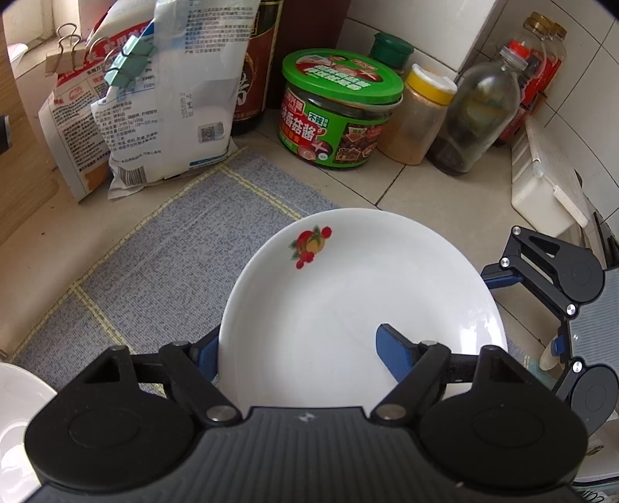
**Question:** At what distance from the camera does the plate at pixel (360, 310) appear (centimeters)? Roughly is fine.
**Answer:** 17 cm

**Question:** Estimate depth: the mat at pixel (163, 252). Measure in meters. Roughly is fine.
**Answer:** 0.17 m

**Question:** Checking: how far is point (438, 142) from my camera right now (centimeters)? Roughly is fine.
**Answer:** 27 cm

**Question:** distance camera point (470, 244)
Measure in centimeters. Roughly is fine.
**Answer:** 24 cm

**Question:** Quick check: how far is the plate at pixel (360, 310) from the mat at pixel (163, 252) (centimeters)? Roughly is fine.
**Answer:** 13 cm

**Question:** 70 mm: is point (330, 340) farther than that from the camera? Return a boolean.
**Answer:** true

